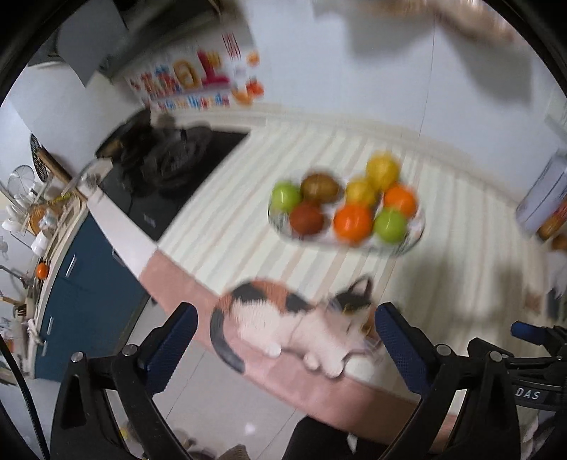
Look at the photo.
How wide should I open the fingers to get around the brown fruit located at column 306, row 219? Reply in plain English.
Approximately 5.3 centimeters.
